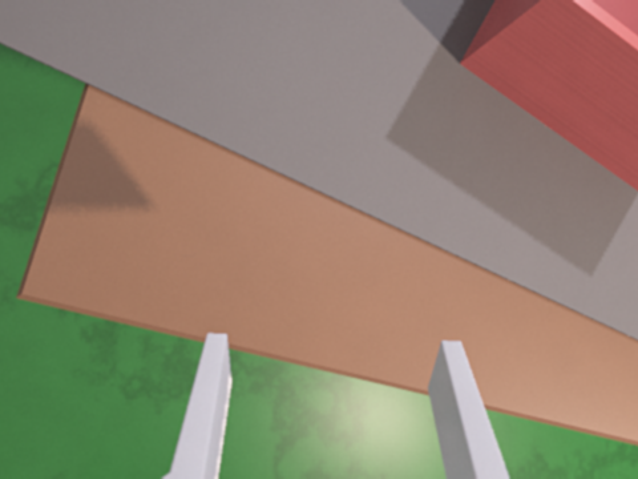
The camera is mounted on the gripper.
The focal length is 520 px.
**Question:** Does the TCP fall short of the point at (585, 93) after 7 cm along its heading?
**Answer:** yes

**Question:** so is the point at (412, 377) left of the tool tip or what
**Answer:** no

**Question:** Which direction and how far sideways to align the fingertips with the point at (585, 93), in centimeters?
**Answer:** 10.1 cm to the right

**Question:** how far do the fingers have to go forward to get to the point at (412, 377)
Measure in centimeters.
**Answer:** 4.3 cm

